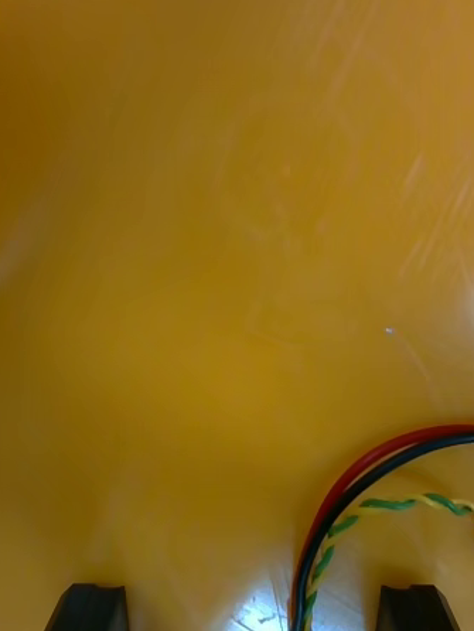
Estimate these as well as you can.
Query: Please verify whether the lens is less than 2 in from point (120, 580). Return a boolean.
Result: False
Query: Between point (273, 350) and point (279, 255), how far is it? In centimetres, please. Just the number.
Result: 1.5
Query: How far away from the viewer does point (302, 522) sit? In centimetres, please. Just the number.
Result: 9.6
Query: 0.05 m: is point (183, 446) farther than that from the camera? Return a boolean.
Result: True
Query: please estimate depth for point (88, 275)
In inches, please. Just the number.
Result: 3.4
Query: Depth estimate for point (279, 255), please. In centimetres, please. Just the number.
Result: 8.6
